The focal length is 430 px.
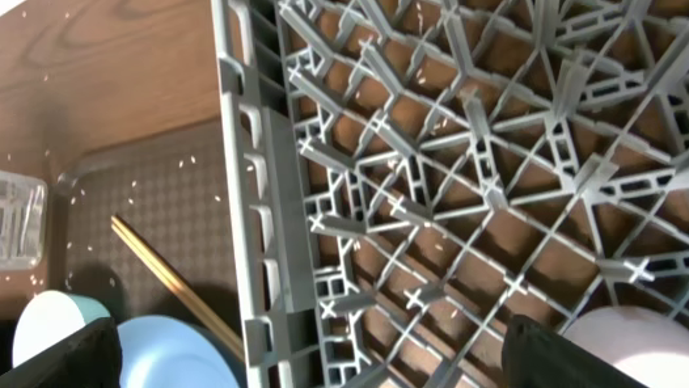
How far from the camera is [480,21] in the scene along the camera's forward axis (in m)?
0.327

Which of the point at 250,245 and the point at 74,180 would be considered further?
the point at 74,180

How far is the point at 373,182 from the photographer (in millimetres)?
340

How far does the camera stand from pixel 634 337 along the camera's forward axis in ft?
0.680

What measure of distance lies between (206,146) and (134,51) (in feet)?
0.587

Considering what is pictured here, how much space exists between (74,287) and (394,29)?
0.447 meters

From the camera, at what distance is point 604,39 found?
0.296 metres

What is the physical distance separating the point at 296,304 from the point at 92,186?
1.069 ft

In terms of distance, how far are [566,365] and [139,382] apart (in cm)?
43.3

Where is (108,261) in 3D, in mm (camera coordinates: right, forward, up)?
(-264, 456, -75)

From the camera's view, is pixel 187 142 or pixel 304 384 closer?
pixel 304 384

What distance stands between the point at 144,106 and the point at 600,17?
1.437 feet

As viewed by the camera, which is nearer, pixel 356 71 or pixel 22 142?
pixel 356 71

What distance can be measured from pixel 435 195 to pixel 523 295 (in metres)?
0.091

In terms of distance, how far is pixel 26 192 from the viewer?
486 mm

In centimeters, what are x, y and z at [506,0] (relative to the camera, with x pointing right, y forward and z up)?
(11.7, 31.6, 14.0)

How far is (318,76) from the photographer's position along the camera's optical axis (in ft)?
1.237

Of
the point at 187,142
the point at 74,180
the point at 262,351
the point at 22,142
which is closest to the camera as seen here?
the point at 262,351

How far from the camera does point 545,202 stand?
0.297 metres

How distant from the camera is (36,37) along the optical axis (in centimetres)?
57.8

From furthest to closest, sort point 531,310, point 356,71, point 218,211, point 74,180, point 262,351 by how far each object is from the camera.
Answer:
point 74,180
point 218,211
point 356,71
point 531,310
point 262,351

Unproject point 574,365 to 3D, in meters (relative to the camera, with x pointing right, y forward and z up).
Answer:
(0.039, 0.075, -0.029)

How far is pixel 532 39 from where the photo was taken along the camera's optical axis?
0.310 m
